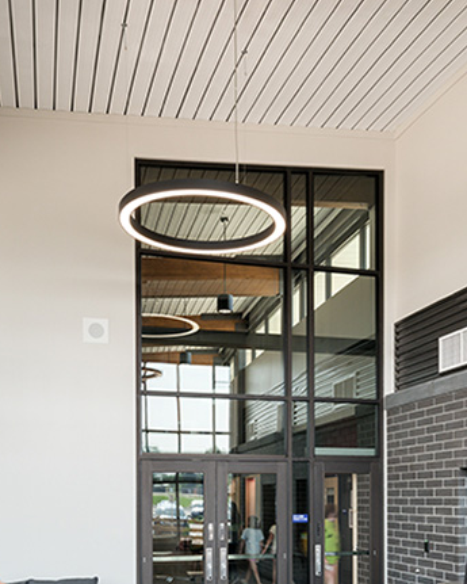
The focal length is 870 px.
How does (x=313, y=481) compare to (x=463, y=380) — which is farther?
(x=313, y=481)

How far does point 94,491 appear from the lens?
9188mm

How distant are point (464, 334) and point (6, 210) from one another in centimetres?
501

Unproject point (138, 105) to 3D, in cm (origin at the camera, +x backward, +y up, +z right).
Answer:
(-958, 199, -101)

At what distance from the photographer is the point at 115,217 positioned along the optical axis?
9.72m

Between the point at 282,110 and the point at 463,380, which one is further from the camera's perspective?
the point at 282,110

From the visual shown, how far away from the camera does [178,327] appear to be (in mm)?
9754

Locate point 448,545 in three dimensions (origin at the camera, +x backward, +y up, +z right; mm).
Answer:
(-8349, -2507, 2133)

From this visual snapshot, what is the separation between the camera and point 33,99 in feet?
30.9

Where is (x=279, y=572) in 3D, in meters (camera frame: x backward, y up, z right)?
(-9.47, -3.13, 0.51)

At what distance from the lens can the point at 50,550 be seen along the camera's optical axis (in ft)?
29.4

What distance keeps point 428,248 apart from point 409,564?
344cm

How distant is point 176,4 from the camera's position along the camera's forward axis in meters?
7.46

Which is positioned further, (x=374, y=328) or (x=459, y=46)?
(x=374, y=328)

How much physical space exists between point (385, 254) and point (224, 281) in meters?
1.96

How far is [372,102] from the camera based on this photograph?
31.2 feet

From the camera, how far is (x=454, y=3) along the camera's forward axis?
7.44m

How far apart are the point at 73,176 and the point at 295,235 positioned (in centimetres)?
260

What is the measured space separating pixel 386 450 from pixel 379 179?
3232 millimetres

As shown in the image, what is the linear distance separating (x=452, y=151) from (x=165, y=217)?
338 centimetres

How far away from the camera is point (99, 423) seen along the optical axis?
30.7 feet
